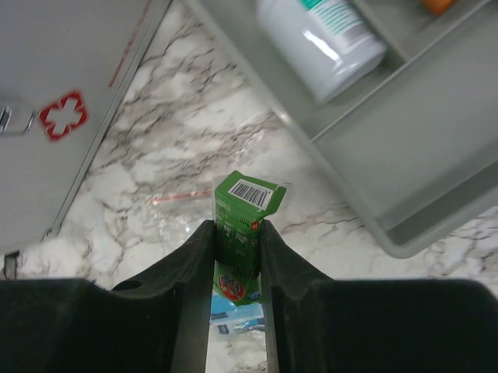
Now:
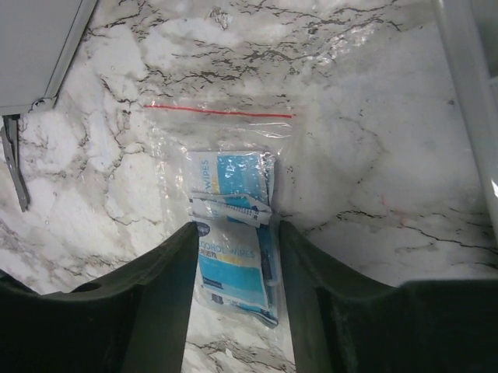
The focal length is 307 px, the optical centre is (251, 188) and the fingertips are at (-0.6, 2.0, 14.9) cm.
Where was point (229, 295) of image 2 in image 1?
[233, 319]
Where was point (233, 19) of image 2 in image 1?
[189, 143]
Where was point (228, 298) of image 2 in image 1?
[232, 323]
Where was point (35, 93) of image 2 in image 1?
[47, 226]
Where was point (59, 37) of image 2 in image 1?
[70, 181]
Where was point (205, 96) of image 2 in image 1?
[181, 190]
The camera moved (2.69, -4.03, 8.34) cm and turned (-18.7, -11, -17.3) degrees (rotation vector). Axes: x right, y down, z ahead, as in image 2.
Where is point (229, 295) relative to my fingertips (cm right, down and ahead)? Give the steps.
In image 1: (233, 319)
Lens distortion: small
With the camera's turn undone = (233, 319) rotated by (18.7, 11, 17.3) degrees = (270, 211)
Shift in y = 211 - 295 = -84 px
Pixels from centre = 211 - 188 = 23 px
Depth = (focal length * move down - pixels from centre * move ahead) / shift = (307 * (-4.03) - 23 * 8.34) / (-84) = (-1237.21 - 191.82) / (-84) = -1429.03 / (-84) = 17.0 cm
Right of the camera = (x - centre x) * depth / focal length = (229 - 251) * 17.0 / 307 = -1.2 cm
Down from the camera = (y - centre y) * depth / focal length = (295 - 188) * 17.0 / 307 = 5.9 cm
From the fingertips = (right, down, depth) - fingertips = (-1.2, 5.9, 17.0) - (-0.6, 2.0, 14.9) = (-0.6, 3.9, 2.1) cm
Between the fingers? no
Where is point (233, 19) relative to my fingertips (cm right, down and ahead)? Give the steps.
In image 1: (189, 143)
Lens distortion: small
With the camera's turn undone = (189, 143) rotated by (18.7, 11, 17.3) degrees = (279, 25)
Shift in x = 279 - 233 = 46 px
Pixels from centre = 279 - 251 = 28 px
Depth = (focal length * move right - pixels from centre * move ahead) / shift = (307 * 2.69 - 28 * 8.34) / 46 = (825.83 - 233.52) / 46 = 592.31 / 46 = 12.9 cm
Right of the camera = (x - centre x) * depth / focal length = (233 - 251) * 12.9 / 307 = -0.8 cm
Down from the camera = (y - centre y) * depth / focal length = (19 - 188) * 12.9 / 307 = -7.1 cm
From the fingertips = (right, down, depth) - fingertips = (-0.8, -7.1, 12.9) - (-0.6, 2.0, 14.9) = (-0.2, -9.1, -2.0) cm
Between the fingers? no
